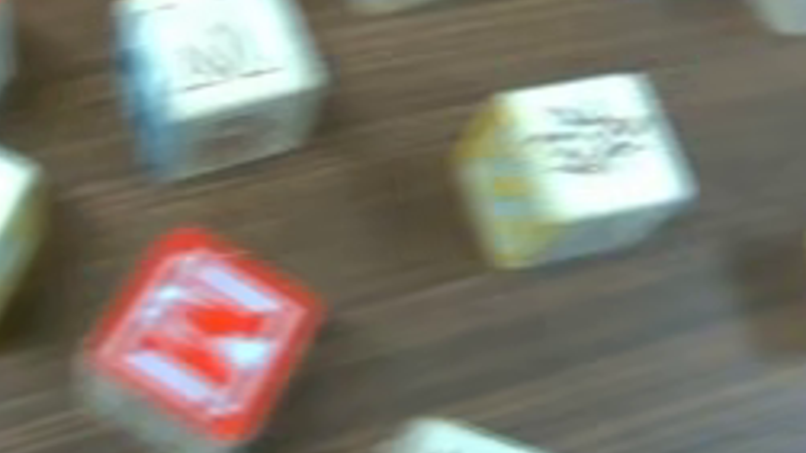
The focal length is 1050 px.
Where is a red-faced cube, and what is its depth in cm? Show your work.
Location: (200, 338)
Endpoints: (144, 437), (251, 258)
Size in the image = √((251 − 144)² + (437 − 258)²) = 209 px
Physical size ≈ 3.9 cm
Depth = focal length × physical size / size in the image = 1050 × 3.9 / 209 = 19.6 cm
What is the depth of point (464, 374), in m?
0.216
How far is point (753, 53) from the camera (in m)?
0.264
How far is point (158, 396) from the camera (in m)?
0.176
